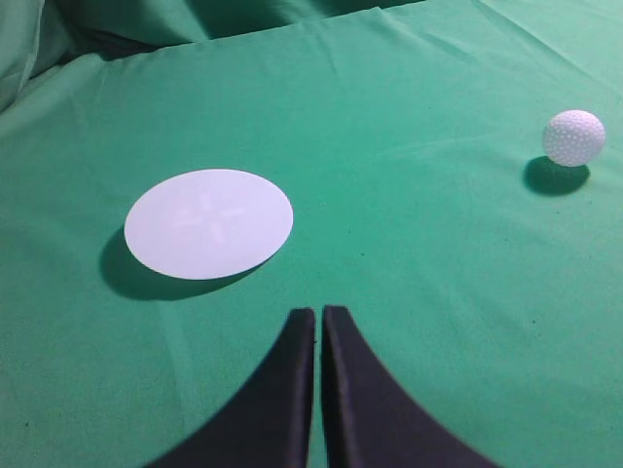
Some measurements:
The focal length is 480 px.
### depth of the flat white round plate located at x=209, y=221
Options: 26.3 inches | 13.7 inches
13.7 inches

### What depth does the camera see pixel x=464, y=218 at?
Options: 2.5 inches | 4.3 inches | 7.5 inches | 12.9 inches
12.9 inches

### Let me know the depth of pixel x=221, y=448.
Options: 5.5 inches | 2.5 inches
2.5 inches

### What margin of depth does pixel x=450, y=22 have over pixel x=589, y=310?
Options: 13.6 inches | 6.2 inches
13.6 inches

### In the actual world, the flat white round plate located at x=209, y=221 is how far from pixel x=589, y=310?
Options: 9.6 inches | 4.7 inches
9.6 inches

